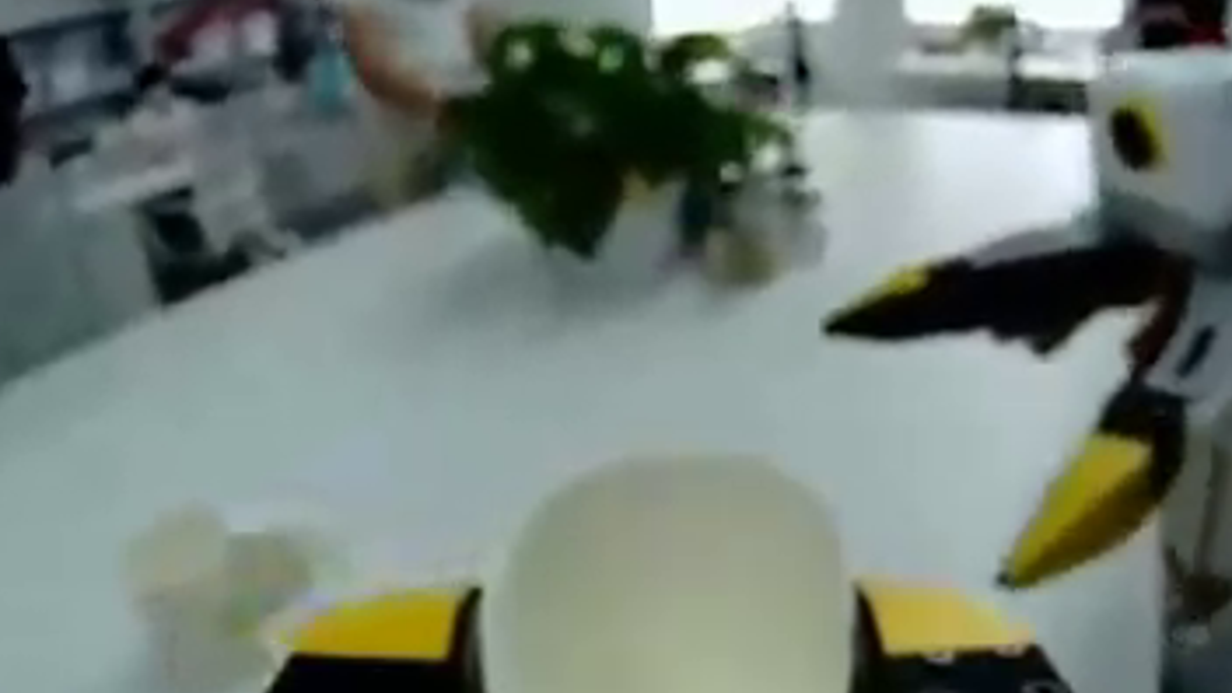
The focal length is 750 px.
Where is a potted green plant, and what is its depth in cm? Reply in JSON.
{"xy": [593, 120], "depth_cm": 73.4}
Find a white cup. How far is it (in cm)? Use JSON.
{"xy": [617, 638], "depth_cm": 10.7}
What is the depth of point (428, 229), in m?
1.232
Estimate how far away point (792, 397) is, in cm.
59.1
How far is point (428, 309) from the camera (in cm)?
86.7
